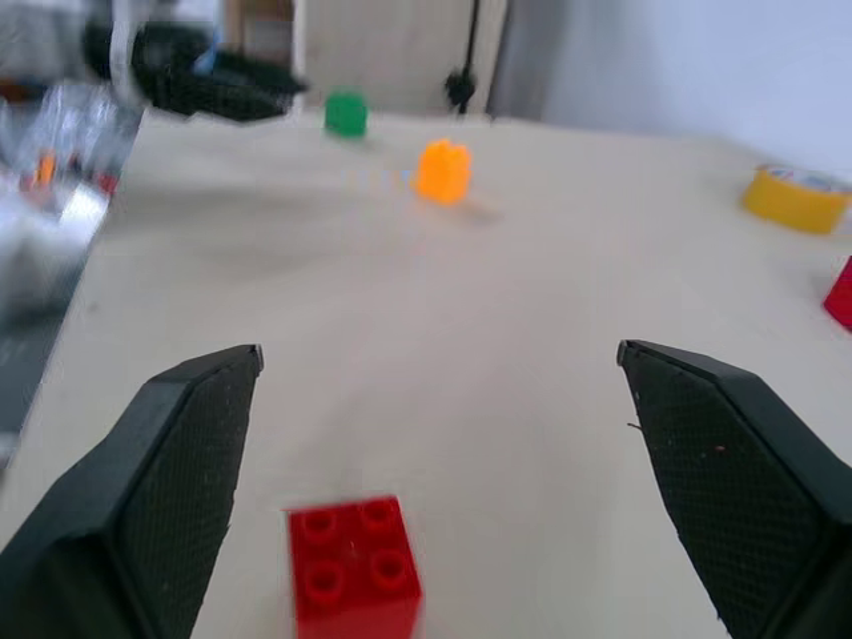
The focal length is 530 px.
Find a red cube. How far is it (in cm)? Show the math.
Pixel: (356, 583)
Endpoints: (293, 575), (416, 566)
Span in pixels = √((416 - 293)² + (575 - 566)²) = 123 px
Real span ≈ 3.0 cm
Distance from the camera = focal length × real span / span in pixels = 530 × 3.0 / 123 = 12.9 cm
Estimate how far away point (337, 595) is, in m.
0.118
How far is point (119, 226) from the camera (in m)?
0.323
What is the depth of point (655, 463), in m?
0.091
